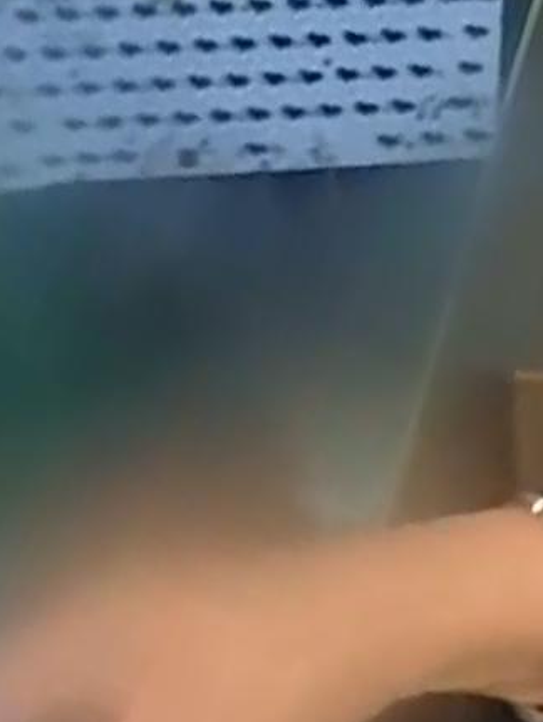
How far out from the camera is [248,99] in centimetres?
62.1

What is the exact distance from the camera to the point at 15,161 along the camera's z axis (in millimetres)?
642

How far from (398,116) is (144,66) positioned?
13.3 centimetres

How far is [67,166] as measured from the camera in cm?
64.4

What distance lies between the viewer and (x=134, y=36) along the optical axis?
60.3 centimetres

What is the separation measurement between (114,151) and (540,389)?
1.130 ft

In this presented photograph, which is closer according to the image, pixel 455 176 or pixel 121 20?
pixel 121 20

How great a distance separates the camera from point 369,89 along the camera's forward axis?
620 mm

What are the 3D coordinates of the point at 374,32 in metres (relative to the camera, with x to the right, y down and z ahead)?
(0.053, -0.168, 0.607)

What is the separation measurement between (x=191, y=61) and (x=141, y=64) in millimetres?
25

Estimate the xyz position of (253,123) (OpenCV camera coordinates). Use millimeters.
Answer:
(-9, -125, 627)

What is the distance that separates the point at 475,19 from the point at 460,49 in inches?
0.68

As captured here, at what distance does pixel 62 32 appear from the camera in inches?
23.69

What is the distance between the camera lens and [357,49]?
61.1cm

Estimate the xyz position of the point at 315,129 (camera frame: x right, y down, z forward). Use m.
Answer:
(0.024, -0.123, 0.631)

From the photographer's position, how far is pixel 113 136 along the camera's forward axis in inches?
24.87

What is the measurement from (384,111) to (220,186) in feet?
0.321

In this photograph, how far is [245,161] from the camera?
0.638 metres

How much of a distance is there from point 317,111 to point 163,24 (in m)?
0.090
